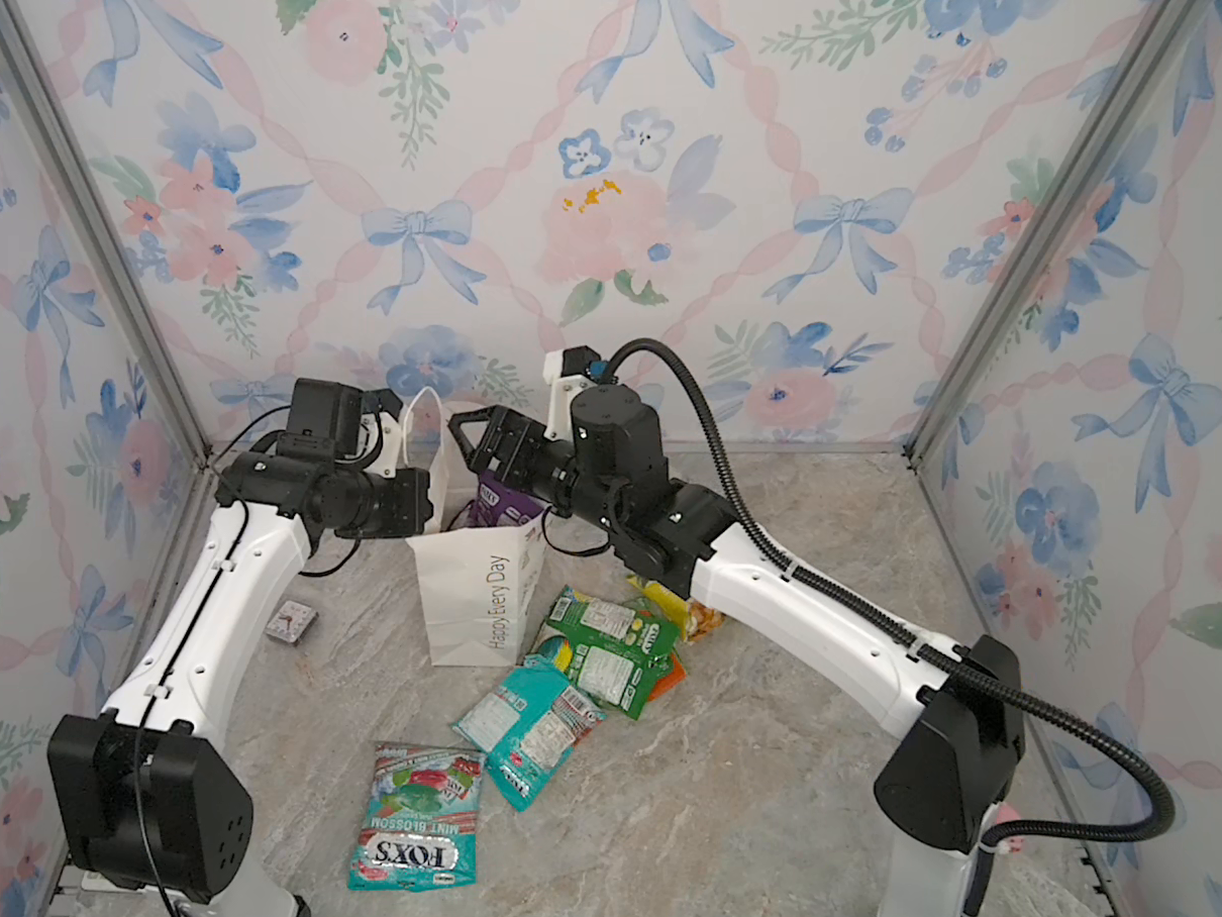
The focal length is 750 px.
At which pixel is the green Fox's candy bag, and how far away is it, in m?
(617, 650), 0.946 m
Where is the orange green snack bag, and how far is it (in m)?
(678, 675), 0.951 m
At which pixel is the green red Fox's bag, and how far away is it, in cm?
(421, 828), 83.1 cm
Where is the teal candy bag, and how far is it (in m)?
(534, 723), 0.897 m
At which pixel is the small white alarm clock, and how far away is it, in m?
(294, 620), 0.998 m
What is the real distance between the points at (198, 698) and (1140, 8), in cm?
111.5
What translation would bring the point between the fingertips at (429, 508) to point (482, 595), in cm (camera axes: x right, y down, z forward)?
5.7, 9.7, 1.8
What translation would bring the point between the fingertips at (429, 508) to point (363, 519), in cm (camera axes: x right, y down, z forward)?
-4.6, 1.3, -13.6
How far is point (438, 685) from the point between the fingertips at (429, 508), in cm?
26.1
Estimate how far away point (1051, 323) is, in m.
0.97
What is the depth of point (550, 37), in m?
0.82
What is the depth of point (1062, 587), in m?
0.95
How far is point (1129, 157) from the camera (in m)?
0.86
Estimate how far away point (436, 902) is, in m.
0.81
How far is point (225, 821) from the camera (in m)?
0.47
